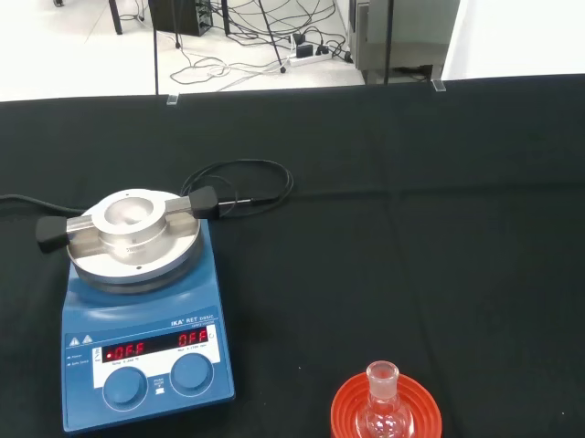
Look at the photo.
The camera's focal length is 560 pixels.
### What's the range from the camera to the spot at <264, 380>? Reply in plain English.
The spot at <264, 380> sits about 571 millimeters away.

### What's the distance from my viewpoint to the spot at <494, 302>? Reply in plain English.
Depth: 646 millimeters.

### what is distance of the spot at <304, 234> to the camera
Reply in plain English.
The depth is 740 millimeters.

